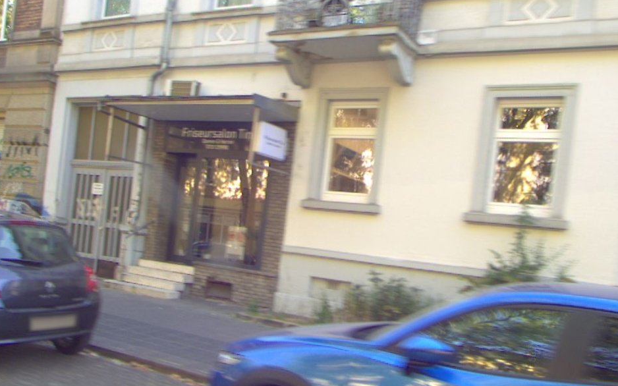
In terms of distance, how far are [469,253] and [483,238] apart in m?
0.32

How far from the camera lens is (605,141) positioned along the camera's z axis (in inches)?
362

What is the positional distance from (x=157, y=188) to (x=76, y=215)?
2611 millimetres

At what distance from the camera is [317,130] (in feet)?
37.8

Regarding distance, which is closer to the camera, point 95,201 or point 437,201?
point 437,201

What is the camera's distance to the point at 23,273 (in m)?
6.12

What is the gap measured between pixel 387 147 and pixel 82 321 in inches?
233

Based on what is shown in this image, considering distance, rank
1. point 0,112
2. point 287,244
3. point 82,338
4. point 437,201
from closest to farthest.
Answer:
point 82,338, point 437,201, point 287,244, point 0,112

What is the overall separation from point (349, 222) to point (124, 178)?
18.3ft

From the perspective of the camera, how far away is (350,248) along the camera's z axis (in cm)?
1094

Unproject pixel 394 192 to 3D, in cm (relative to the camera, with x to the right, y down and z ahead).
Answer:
(139, 1, 1067)

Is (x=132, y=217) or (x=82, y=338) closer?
(x=82, y=338)

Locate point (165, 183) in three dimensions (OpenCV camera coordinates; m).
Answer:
(-2.91, -0.17, 13.26)

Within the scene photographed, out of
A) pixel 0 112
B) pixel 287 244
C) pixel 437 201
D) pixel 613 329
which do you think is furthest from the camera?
pixel 0 112

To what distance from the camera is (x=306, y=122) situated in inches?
459

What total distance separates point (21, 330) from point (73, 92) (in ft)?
31.3

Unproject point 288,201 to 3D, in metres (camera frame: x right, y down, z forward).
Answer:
(-0.36, 0.15, 11.63)

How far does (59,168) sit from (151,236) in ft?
10.4

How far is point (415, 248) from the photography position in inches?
409

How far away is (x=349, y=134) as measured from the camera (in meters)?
11.4

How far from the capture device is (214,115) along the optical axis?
468 inches

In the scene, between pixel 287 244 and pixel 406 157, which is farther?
pixel 287 244

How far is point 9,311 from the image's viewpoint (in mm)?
5974
